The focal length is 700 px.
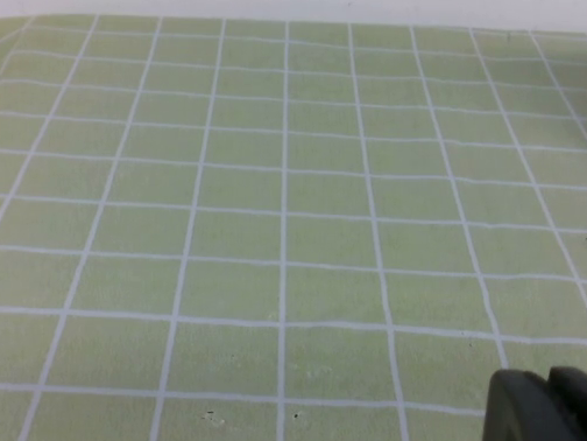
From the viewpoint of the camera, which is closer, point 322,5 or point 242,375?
point 242,375

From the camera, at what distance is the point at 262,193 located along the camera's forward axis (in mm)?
397

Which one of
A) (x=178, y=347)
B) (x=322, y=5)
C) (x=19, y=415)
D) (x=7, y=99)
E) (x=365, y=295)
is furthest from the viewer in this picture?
(x=322, y=5)

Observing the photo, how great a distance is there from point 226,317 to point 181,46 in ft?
0.920

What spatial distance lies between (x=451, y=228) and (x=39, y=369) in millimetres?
222

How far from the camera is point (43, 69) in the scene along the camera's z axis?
49.0 centimetres

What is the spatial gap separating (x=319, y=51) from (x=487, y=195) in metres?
0.194

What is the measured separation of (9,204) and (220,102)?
16.0cm

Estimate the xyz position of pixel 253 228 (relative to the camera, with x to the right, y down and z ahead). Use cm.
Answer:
(-2.1, 0.4, 37.2)

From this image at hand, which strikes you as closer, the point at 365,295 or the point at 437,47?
the point at 365,295

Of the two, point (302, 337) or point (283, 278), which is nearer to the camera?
point (302, 337)

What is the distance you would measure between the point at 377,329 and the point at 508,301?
6.9 centimetres

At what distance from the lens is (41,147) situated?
0.416m

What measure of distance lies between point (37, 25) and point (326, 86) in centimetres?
23.1

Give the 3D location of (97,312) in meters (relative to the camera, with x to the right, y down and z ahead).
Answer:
(-0.089, 0.042, 0.317)

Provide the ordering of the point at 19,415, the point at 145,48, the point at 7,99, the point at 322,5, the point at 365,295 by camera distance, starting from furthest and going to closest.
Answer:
1. the point at 322,5
2. the point at 145,48
3. the point at 7,99
4. the point at 365,295
5. the point at 19,415

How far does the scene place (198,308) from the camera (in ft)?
1.061

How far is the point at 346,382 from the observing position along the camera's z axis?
29.7cm

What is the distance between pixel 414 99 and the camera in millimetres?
493

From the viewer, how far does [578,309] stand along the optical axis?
0.343 metres

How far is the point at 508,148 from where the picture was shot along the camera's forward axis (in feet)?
1.489

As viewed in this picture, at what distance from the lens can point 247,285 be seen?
33.8 centimetres

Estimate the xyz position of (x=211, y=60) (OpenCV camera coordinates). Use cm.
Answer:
(-6.0, -11.7, 51.7)
